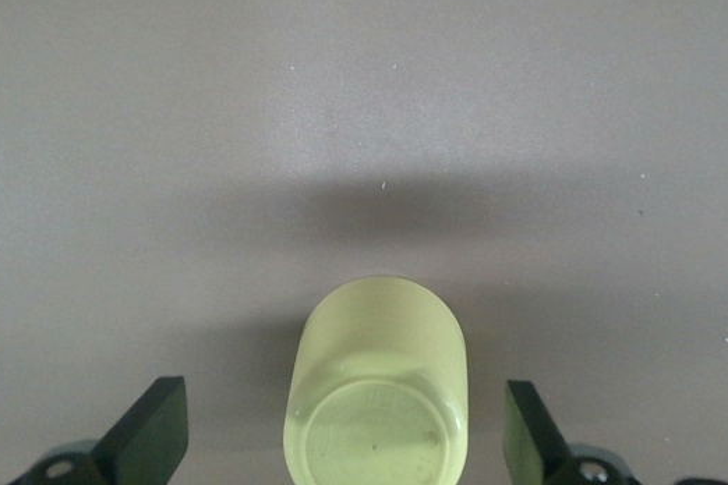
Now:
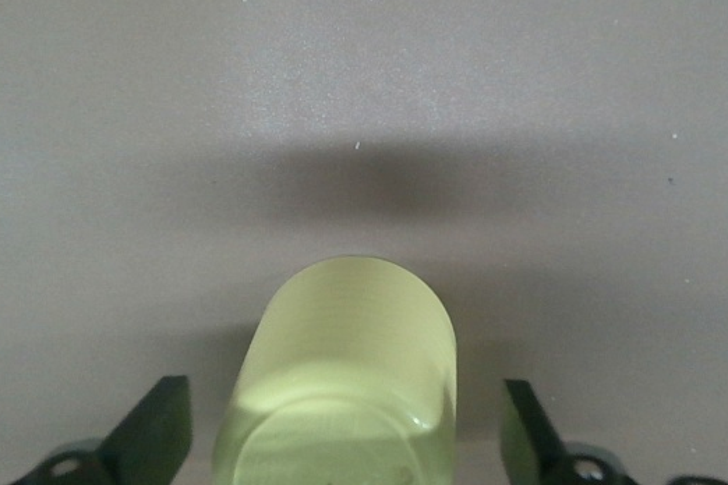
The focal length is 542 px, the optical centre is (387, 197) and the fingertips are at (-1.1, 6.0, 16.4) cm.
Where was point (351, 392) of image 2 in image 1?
[390, 375]
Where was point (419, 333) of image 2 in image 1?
[438, 336]
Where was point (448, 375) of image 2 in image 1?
[461, 372]
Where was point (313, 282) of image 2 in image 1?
[349, 297]
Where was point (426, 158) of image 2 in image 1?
[440, 194]
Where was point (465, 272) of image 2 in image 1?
[473, 289]
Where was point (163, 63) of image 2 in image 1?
[225, 118]
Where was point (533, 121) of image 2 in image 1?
[527, 165]
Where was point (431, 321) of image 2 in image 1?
[447, 327]
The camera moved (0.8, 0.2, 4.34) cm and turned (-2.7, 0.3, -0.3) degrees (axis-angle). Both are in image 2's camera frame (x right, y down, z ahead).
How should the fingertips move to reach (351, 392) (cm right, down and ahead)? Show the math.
In image 1: (390, 375)
Lens distortion: small
Corrected for the turn = (390, 375) rotated by (2.7, -0.3, 0.3) degrees = (386, 347)
Parallax in y = 347 - 392 = -45 px
Pixels from centre = 347 - 197 = 150 px
Depth = (focal length · move down - pixels from centre · move ahead) / parallax = (542 · 0.2 - 150 · 4.34) / (-45) = (108.4 - 651) / (-45) = -542.6 / (-45) = 12.1 cm
Right of the camera = (x - centre x) · depth / focal length = (351 - 387) · 12.1 / 542 = -0.8 cm
Down from the camera = (y - centre y) · depth / focal length = (392 - 197) · 12.1 / 542 = 4.4 cm
From the fingertips = (right, down, depth) - fingertips = (-0.8, 4.4, 12.1) - (-1.1, 6.0, 16.4) = (0.3, -1.6, -4.3) cm
Between the fingers? no
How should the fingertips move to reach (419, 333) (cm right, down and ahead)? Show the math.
In image 1: (438, 336)
Lens distortion: small
Corrected for the turn = (438, 336) rotated by (2.7, -0.3, 0.3) degrees = (434, 309)
Parallax in y = 309 - 333 = -24 px
Pixels from centre = 309 - 197 = 112 px
Depth = (focal length · move down - pixels from centre · move ahead) / parallax = (542 · 0.2 - 112 · 4.34) / (-24) = (108.4 - 486.08) / (-24) = -377.68 / (-24) = 15.7 cm
Right of the camera = (x - centre x) · depth / focal length = (419 - 387) · 15.7 / 542 = 0.9 cm
Down from the camera = (y - centre y) · depth / focal length = (333 - 197) · 15.7 / 542 = 3.9 cm
From the fingertips = (right, down, depth) - fingertips = (0.9, 3.9, 15.7) - (-1.1, 6.0, 16.4) = (2.0, -2.1, -0.7) cm
Between the fingers? no
